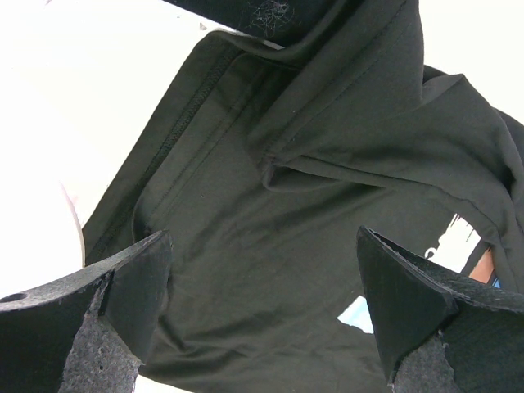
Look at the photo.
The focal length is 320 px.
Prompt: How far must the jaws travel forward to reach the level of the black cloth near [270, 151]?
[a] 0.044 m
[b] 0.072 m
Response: a

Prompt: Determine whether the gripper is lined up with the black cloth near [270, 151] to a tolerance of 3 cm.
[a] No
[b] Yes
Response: b

